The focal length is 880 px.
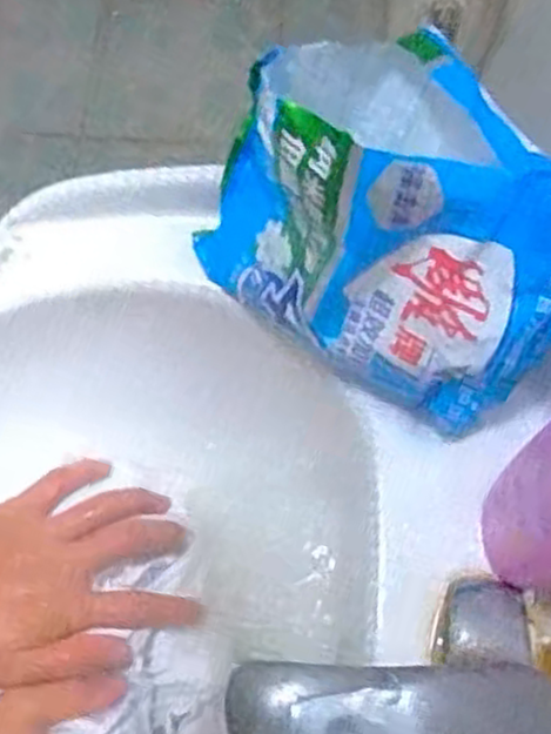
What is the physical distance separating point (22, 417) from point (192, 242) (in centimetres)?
15.8

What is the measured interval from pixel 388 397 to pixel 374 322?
5.3 centimetres

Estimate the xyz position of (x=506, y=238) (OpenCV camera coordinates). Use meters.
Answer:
(0.096, -0.053, 0.370)

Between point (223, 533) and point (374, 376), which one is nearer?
point (374, 376)

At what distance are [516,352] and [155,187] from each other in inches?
8.57

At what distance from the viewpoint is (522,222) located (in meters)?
0.36

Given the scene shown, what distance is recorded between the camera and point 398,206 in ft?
1.19

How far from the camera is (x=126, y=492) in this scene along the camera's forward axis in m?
0.53

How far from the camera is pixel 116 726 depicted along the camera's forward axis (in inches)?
18.30

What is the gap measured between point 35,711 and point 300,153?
1.011 ft

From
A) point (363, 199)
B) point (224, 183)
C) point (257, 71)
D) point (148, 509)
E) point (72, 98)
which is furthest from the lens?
point (72, 98)

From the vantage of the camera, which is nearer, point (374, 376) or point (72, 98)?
point (374, 376)

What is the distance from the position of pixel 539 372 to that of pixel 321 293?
127 mm

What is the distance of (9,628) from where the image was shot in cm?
45.4

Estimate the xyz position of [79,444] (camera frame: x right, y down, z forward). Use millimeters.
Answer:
(-122, 49, 551)

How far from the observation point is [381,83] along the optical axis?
411mm

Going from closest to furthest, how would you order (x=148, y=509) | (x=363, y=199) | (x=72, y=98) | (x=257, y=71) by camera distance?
(x=363, y=199) < (x=257, y=71) < (x=148, y=509) < (x=72, y=98)

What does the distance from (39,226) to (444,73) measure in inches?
9.39

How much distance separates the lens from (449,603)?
1.365 feet

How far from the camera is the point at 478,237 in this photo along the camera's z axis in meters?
0.37

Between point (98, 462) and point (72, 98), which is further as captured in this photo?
point (72, 98)

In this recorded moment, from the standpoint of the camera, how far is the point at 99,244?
0.50 metres

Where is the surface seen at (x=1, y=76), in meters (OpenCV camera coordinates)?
(-0.443, -0.468, 1.501)
